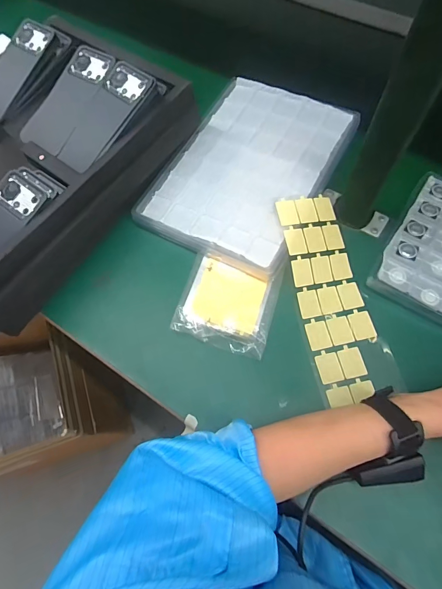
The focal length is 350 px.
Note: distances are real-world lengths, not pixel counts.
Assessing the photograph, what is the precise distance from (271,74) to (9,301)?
0.950 m

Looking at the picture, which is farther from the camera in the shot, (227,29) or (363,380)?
(227,29)

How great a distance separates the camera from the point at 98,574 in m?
0.201

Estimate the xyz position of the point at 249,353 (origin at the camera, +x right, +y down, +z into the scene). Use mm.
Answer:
(36, 73, 435)

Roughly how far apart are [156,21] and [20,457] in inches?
49.21

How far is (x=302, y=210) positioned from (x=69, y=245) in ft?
1.042

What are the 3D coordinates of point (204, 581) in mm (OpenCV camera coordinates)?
(-9, 159, 193)

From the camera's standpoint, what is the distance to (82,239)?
1.583 feet

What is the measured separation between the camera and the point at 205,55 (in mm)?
1076

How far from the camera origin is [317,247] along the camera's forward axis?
46.7cm

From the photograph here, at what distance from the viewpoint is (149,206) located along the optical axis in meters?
0.510

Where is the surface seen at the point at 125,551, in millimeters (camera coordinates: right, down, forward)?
(-58, 156, 212)

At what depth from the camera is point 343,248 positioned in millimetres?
477

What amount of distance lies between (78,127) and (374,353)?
0.477m

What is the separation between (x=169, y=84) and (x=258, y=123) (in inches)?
6.01

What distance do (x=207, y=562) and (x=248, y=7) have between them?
3.820 ft

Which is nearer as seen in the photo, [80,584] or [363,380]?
[80,584]

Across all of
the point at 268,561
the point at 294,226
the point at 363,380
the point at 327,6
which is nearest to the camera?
the point at 268,561

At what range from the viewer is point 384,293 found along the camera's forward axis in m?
0.449

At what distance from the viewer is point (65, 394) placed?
2.458ft

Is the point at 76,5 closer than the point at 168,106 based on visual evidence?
No

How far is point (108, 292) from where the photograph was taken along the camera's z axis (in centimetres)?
49.2

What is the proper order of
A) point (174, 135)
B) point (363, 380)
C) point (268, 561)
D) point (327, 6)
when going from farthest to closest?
point (327, 6), point (174, 135), point (363, 380), point (268, 561)
